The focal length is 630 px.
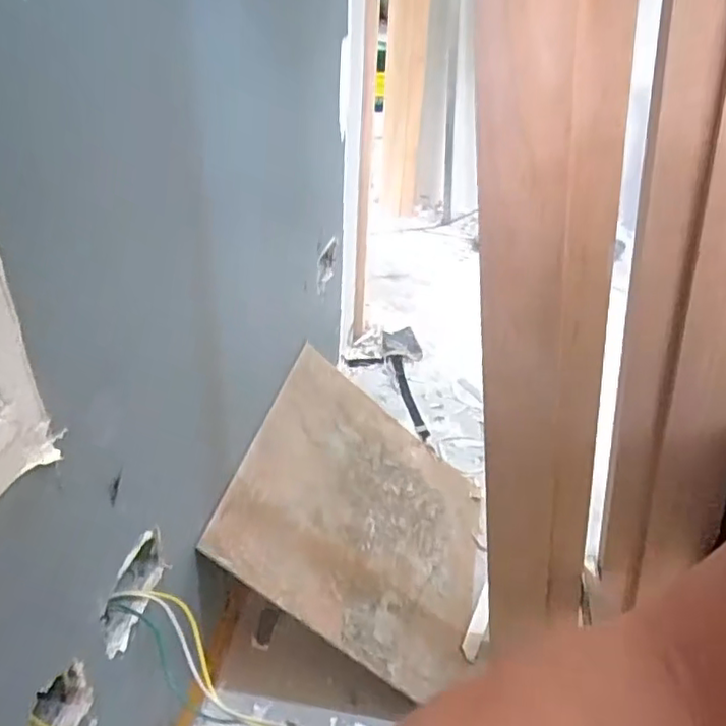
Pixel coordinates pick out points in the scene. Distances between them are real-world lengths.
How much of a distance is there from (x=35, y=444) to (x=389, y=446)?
2.350ft

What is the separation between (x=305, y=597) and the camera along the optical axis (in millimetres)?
788

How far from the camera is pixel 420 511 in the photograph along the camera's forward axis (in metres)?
1.05

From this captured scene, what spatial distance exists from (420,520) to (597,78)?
69.3 centimetres

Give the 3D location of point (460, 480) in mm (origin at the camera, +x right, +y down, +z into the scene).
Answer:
(181, 219, 1174)

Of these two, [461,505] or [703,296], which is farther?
[461,505]

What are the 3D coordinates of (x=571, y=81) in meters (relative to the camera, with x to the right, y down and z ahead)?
(0.214, -0.288, 0.640)

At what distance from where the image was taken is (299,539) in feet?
2.72

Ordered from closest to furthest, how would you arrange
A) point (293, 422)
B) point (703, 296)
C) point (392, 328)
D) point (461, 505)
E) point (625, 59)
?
point (703, 296)
point (625, 59)
point (293, 422)
point (461, 505)
point (392, 328)

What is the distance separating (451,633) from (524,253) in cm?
62.1

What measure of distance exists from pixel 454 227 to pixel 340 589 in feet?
5.80

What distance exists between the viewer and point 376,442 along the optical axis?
3.458ft

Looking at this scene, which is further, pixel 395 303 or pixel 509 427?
pixel 395 303

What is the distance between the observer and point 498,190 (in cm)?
52.8

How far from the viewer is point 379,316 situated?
5.633ft

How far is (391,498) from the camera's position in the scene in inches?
39.93

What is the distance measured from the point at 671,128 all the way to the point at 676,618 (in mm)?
408

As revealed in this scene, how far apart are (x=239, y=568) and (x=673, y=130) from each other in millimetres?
640

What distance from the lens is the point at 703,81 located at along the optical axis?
0.48 metres

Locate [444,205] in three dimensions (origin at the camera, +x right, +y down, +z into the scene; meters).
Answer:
(0.313, -0.600, 2.399)

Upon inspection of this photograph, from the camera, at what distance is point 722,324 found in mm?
589

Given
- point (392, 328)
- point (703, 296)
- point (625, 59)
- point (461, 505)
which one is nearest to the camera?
point (703, 296)
